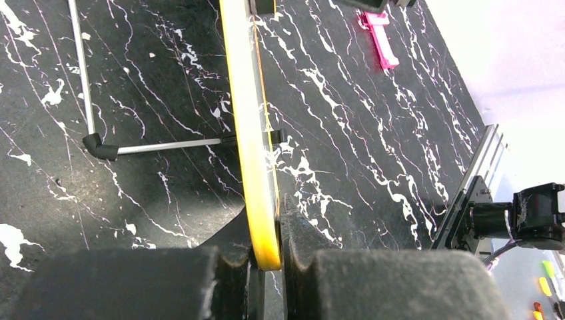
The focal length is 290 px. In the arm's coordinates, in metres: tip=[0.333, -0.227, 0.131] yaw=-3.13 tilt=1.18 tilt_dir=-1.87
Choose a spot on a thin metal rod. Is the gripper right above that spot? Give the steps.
Thin metal rod: at (85, 90)
Going straight down, the gripper lands at: (193, 208)
Error right in the image: about -0.088 m
Error up in the image: about 0.084 m
Image right, in the arm's axes = (cos(yaw), sin(yaw)) = (cos(-3.13), sin(-3.13)) = (-1.000, -0.012)
Image up, in the arm's axes = (-sin(yaw), cos(yaw)) = (0.012, -1.000)
Move = error right * image right + error up * image up = -0.088 * (-1.000, -0.012) + 0.084 * (0.012, -1.000) = (0.089, -0.083) m
New position = tip + move = (0.333, -0.227) + (0.089, -0.083) = (0.422, -0.310) m
Length of the move = sqrt(0.089^2 + (-0.083)^2) = 0.122 m
Lined up (within 0.02 m)? 0.122 >= 0.02, so no
